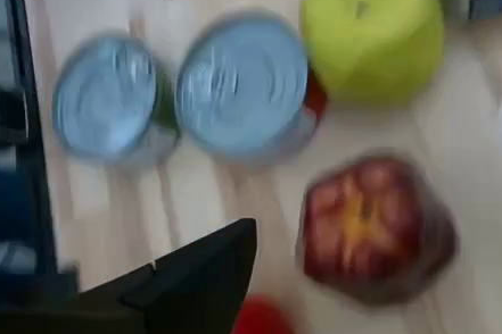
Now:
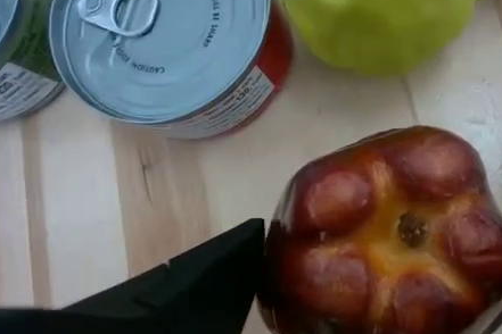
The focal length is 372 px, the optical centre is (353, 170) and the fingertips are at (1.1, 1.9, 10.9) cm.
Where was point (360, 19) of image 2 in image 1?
[362, 78]
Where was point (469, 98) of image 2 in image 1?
[455, 109]
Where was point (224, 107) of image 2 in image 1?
[285, 138]
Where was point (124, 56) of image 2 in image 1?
[220, 112]
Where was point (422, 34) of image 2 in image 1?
[405, 81]
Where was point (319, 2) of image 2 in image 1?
[337, 69]
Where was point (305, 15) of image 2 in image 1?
[331, 76]
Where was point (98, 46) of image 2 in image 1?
[204, 107]
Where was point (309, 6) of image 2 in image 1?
[332, 71]
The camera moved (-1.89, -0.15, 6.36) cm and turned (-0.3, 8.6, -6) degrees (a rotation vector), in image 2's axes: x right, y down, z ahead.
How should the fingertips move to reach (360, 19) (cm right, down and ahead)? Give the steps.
Same point in image 1: (362, 78)
Lens distortion: small
With the camera's turn undone = (362, 78) rotated by (0.3, -8.6, 6) degrees = (316, 74)
Shift in y = 74 - 19 = 55 px
Pixels from centre = 74 - 170 = -96 px
Depth = (focal length × move down - pixels from centre × move ahead) / shift = (372 × (-0.15) - (-96) × 6.36) / 55 = (-55.8 - (-610.56)) / 55 = 554.76 / 55 = 10.1 cm
Right of the camera = (x - centre x) × depth / focal length = (360 - 353) × 10.1 / 372 = 0.2 cm
Down from the camera = (y - centre y) × depth / focal length = (19 - 170) × 10.1 / 372 = -4.1 cm
Offset = (right, down, depth) - fingertips = (0.2, -4.1, 10.1) - (1.1, 1.9, 10.9) = (-0.9, -6.0, -0.8) cm
If I closed now, would that point be between the fingertips? no
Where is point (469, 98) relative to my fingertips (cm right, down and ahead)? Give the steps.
Same point in image 1: (455, 109)
Lens distortion: small
With the camera's turn undone = (455, 109) rotated by (0.3, -8.6, 6) degrees = (403, 117)
Shift in x = 403 - 469 = -66 px
Pixels from centre = 403 - 353 = 50 px
Depth = (focal length × move right - pixels from centre × move ahead) / shift = (372 × (-1.89) - 50 × 6.36) / (-66) = (-703.08 - 318) / (-66) = -1021.08 / (-66) = 15.5 cm
Right of the camera = (x - centre x) × depth / focal length = (469 - 353) × 15.5 / 372 = 4.8 cm
Down from the camera = (y - centre y) × depth / focal length = (98 - 170) × 15.5 / 372 = -3.0 cm
Offset = (right, down, depth) - fingertips = (4.8, -3.0, 15.5) - (1.1, 1.9, 10.9) = (3.7, -4.9, 4.6) cm
If I closed now, would that point be between the fingertips? no
